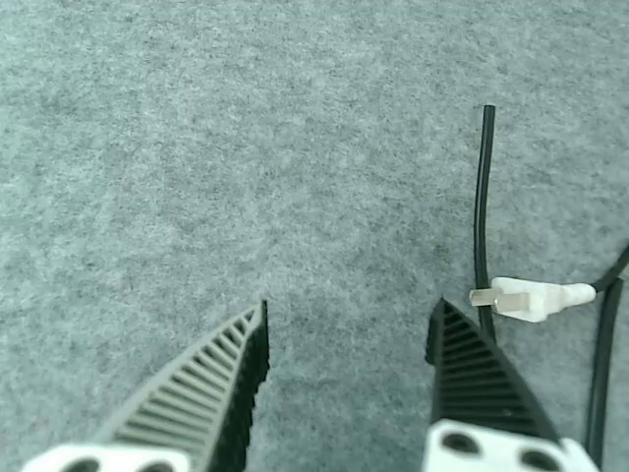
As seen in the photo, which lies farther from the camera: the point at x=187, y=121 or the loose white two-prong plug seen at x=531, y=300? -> point at x=187, y=121
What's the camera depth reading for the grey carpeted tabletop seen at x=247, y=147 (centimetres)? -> 20.6
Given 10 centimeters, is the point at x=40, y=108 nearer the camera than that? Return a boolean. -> false
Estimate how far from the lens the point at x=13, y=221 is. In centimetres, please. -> 17.8
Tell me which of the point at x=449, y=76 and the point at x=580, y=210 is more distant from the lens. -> point at x=449, y=76
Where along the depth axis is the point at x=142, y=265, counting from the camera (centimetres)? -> 17.5
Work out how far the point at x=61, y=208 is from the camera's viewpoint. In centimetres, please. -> 18.3
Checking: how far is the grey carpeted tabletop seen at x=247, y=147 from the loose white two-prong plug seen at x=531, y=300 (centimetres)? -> 13.5
